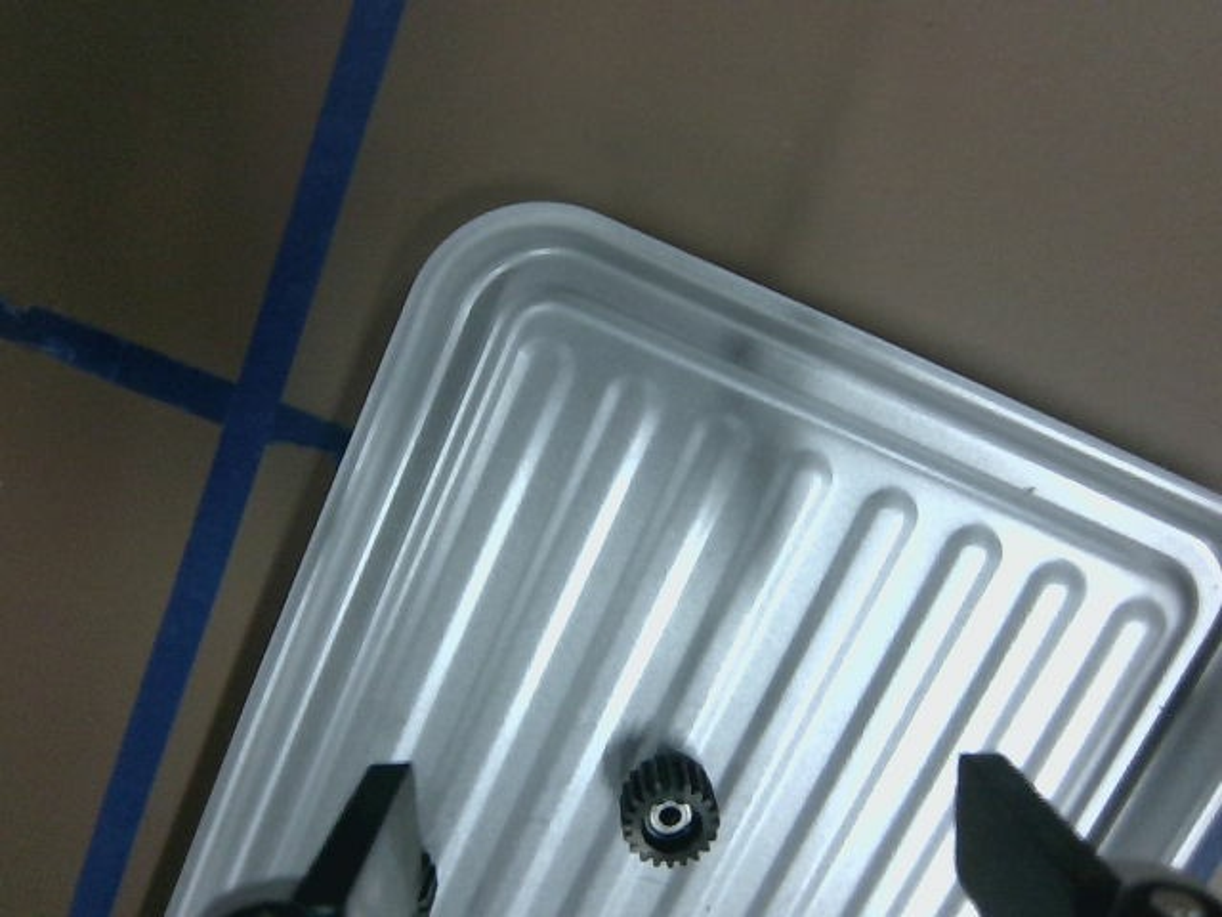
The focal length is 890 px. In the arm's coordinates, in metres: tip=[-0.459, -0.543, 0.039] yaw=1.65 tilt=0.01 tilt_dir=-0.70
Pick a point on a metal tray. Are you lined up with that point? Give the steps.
Metal tray: at (652, 507)
Going straight down, the gripper lands at: (670, 695)
Error right in the image ≈ -0.003 m
Error up in the image ≈ 0.044 m
Image right, in the arm's axes = (cos(yaw), sin(yaw)) = (cos(1.65), sin(1.65)) = (-0.079, 0.997)
Image up, in the arm's axes = (-sin(yaw), cos(yaw)) = (-0.997, -0.079)
Move = error right × image right + error up × image up = -0.003 × (-0.079, 0.997) + 0.044 × (-0.997, -0.079) = (-0.044, -0.006) m
Goal = tip + move = (-0.459, -0.543) + (-0.044, -0.006) = (-0.503, -0.549) m
Distance to move = √((-0.044)² + (-0.006)²) = 0.044 m
Lined up (within 0.02 m)? 0.044 ≥ 0.02, so no
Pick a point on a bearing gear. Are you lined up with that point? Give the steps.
Bearing gear: at (669, 803)
Going straight down, the gripper lands at: (670, 695)
Error right in the image ≈ -0.002 m
Error up in the image ≈ -0.021 m
Image right, in the arm's axes = (cos(yaw), sin(yaw)) = (cos(1.65), sin(1.65)) = (-0.079, 0.997)
Image up, in the arm's axes = (-sin(yaw), cos(yaw)) = (-0.997, -0.079)
Move = error right × image right + error up × image up = -0.002 × (-0.079, 0.997) + (-0.021) × (-0.997, -0.079) = (0.021, 0.000) m
Goal = tip + move = (-0.459, -0.543) + (0.021, 0.000) = (-0.438, -0.543) m
Distance to move = √(0.021² + 0.000²) = 0.021 m
Lined up (within 0.02 m)? 0.021 ≥ 0.02, so no
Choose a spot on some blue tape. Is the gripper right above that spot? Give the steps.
Blue tape: at (371, 29)
Going straight down, the gripper lands at: (670, 695)
Error right in the image ≈ -0.058 m
Error up in the image ≈ 0.144 m
Image right, in the arm's axes = (cos(yaw), sin(yaw)) = (cos(1.65), sin(1.65)) = (-0.079, 0.997)
Image up, in the arm's axes = (-sin(yaw), cos(yaw)) = (-0.997, -0.079)
Move = error right × image right + error up × image up = -0.058 × (-0.079, 0.997) + 0.144 × (-0.997, -0.079) = (-0.139, -0.069) m
Goal = tip + move = (-0.459, -0.543) + (-0.139, -0.069) = (-0.598, -0.612) m
Distance to move = √((-0.139)² + (-0.069)²) = 0.155 m
Lined up (within 0.02 m)? 0.155 ≥ 0.02, so no
